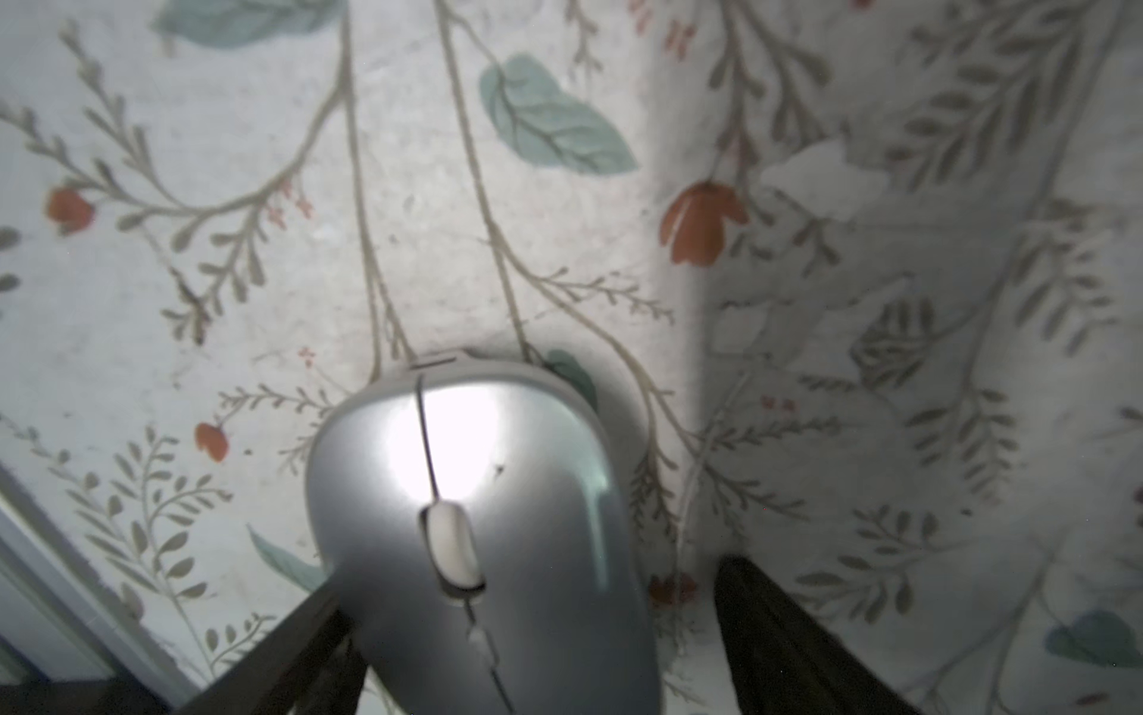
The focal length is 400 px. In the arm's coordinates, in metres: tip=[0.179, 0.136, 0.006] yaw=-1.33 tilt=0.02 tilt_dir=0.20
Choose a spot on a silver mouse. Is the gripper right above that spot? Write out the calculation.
Silver mouse: pixel (446, 591)
Going straight down, the gripper lands at: (556, 579)
Error right in the picture ≈ -0.020 m
Error up in the picture ≈ 0.019 m (as if seen from straight overhead; perspective puts the point's pixel below the landing spot)
Picture right, in the arm's axes = (cos(yaw), sin(yaw)) = (cos(-1.33), sin(-1.33)) = (0.238, -0.971)
Picture up, in the arm's axes = (-sin(yaw), cos(yaw)) = (0.971, 0.238)
Move = error right × picture right + error up × picture up = -0.020 × (0.238, -0.971) + 0.019 × (0.971, 0.238) = (0.014, 0.024) m
New position = tip + move = (0.179, 0.136) + (0.014, 0.024) = (0.193, 0.160) m
Length of the move = √(0.014² + 0.024²) = 0.028 m
Lined up (within 0.02 m)? 0.028 ≥ 0.02, so no
